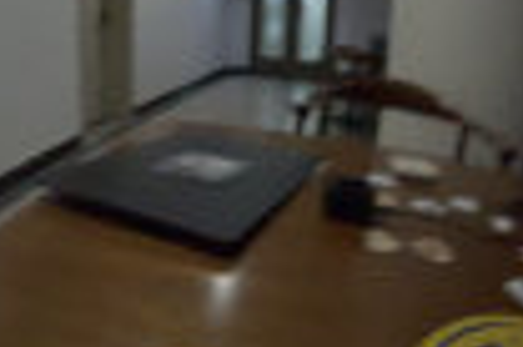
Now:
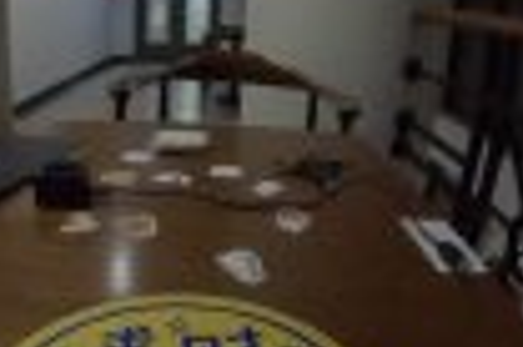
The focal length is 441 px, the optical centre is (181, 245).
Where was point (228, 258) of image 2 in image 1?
[513, 286]
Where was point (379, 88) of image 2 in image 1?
[516, 128]
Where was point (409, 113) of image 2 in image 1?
out of view
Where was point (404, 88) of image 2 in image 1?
out of view
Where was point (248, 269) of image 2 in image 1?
out of view
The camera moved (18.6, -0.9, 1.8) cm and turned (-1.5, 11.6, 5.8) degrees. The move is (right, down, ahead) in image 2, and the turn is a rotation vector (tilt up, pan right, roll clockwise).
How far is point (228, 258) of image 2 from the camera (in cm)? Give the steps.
Match in image 1: (513, 286)
Lens distortion: too large to triangulate
Depth: about 32.8 cm
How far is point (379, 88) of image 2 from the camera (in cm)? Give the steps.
Match in image 1: (516, 128)
Lens distortion: too large to triangulate
Depth: about 134.1 cm
